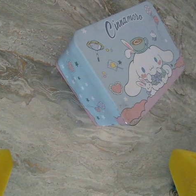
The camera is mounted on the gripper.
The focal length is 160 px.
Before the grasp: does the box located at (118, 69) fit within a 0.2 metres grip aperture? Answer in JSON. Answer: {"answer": true}
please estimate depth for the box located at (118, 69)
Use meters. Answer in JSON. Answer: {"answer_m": 0.195}
